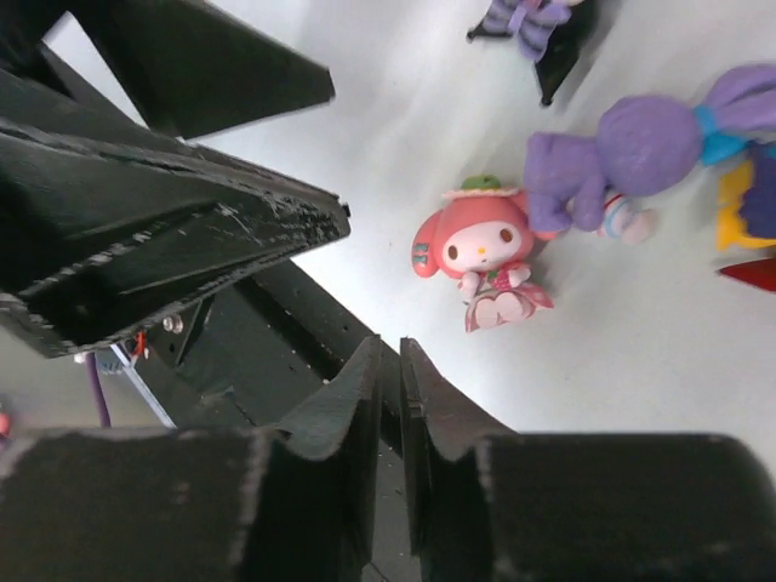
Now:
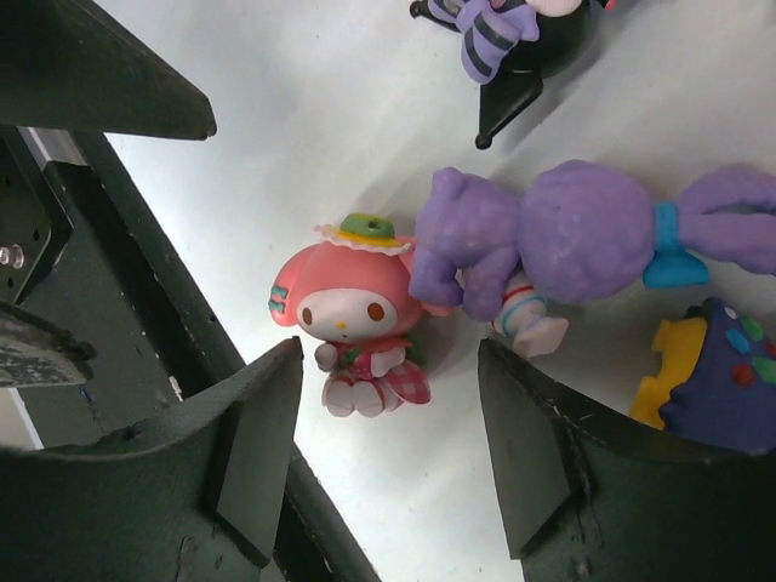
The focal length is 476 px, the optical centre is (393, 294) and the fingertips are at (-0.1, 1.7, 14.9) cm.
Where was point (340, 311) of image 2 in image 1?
[479, 239]
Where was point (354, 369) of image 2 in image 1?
[494, 286]
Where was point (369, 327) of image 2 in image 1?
[502, 249]
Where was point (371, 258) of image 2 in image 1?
[493, 200]
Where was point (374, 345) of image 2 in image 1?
[506, 266]
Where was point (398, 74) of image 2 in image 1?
[466, 88]
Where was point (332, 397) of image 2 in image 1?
[480, 314]
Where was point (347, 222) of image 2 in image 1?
[466, 183]
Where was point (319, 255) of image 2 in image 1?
[450, 209]
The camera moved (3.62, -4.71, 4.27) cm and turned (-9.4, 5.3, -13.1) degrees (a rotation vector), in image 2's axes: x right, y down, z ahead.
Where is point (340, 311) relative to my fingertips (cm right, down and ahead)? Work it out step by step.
Same point in image 1: (479, 239)
Lens distortion: small
Corrected for the turn = (479, 239) rotated by (9.4, -5.3, 13.1) degrees = (456, 176)
Disparity in y = 176 - 311 = -135 px
Pixels from centre = 176 - 294 = -118 px
Depth = (focal length * move down - pixels from centre * move ahead) / disparity = (476 * (-4.71) - (-118) * 4.27) / (-135) = (-2241.96 - (-503.86)) / (-135) = -1738.1 / (-135) = 12.9 cm
Right of the camera = (x - centre x) * depth / focal length = (340 - 393) * 12.9 / 476 = -1.4 cm
Down from the camera = (y - centre y) * depth / focal length = (311 - 294) * 12.9 / 476 = 0.5 cm
From the fingertips = (right, down, depth) - fingertips = (-1.4, 0.5, 12.9) - (-0.1, 1.7, 14.9) = (-1.3, -1.2, -2.0) cm
If I closed now, would that point be between the fingertips? no
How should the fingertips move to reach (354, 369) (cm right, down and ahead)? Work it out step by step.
Same point in image 1: (494, 286)
Lens distortion: small
Corrected for the turn = (494, 286) rotated by (9.4, -5.3, 13.1) degrees = (458, 227)
Disparity in y = 227 - 369 = -142 px
Pixels from centre = 227 - 294 = -67 px
Depth = (focal length * move down - pixels from centre * move ahead) / disparity = (476 * (-4.71) - (-67) * 4.27) / (-142) = (-2241.96 - (-286.09)) / (-142) = -1955.87 / (-142) = 13.8 cm
Right of the camera = (x - centre x) * depth / focal length = (354 - 393) * 13.8 / 476 = -1.1 cm
Down from the camera = (y - centre y) * depth / focal length = (369 - 294) * 13.8 / 476 = 2.2 cm
From the fingertips = (right, down, depth) - fingertips = (-1.1, 2.2, 13.8) - (-0.1, 1.7, 14.9) = (-1.0, 0.5, -1.1) cm
If I closed now, would that point be between the fingertips? yes
